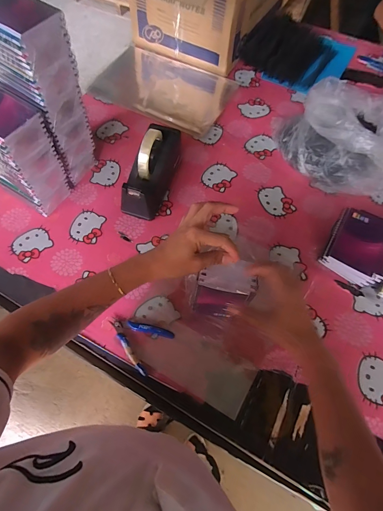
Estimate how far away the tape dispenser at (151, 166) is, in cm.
66.7
